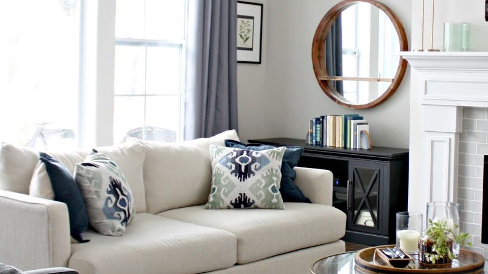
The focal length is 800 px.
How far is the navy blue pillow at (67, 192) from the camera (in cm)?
337.1
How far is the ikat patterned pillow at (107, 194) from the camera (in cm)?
353.7
